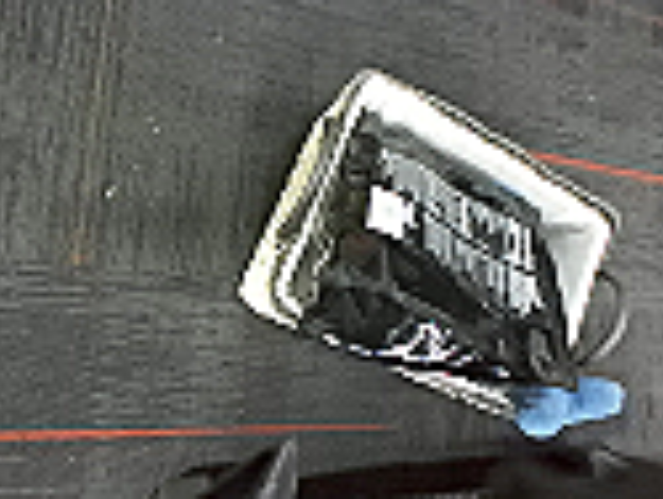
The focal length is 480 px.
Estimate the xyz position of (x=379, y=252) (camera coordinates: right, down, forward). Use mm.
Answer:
(41, 2, 401)

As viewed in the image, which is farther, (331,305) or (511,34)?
(511,34)

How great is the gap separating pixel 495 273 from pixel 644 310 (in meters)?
0.521

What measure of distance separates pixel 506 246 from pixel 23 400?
0.566m

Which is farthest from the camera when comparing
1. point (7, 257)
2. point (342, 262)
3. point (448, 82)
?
point (448, 82)

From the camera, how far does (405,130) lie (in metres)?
0.567

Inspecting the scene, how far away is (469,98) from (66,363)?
2.216 ft

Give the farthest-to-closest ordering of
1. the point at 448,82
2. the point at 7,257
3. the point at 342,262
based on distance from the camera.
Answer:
the point at 448,82 → the point at 7,257 → the point at 342,262

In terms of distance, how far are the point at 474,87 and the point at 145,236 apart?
1.792ft

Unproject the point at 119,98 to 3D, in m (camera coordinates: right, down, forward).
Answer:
(-0.262, -0.187, 0.606)

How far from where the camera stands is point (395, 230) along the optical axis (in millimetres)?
427

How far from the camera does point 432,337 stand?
437mm

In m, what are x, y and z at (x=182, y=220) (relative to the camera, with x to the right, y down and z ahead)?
(-0.187, -0.037, 0.612)

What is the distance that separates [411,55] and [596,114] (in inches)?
14.67

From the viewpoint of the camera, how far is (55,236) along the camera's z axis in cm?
56.9

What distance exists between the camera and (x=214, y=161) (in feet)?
2.073

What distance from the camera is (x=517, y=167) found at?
56.5 centimetres

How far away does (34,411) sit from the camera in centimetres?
54.2

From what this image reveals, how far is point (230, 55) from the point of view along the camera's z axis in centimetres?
65.3

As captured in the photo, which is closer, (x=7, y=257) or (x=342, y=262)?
(x=342, y=262)

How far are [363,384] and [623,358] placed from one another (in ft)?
1.595

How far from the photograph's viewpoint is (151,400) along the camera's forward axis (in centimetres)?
57.9

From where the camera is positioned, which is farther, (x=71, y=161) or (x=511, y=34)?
(x=511, y=34)
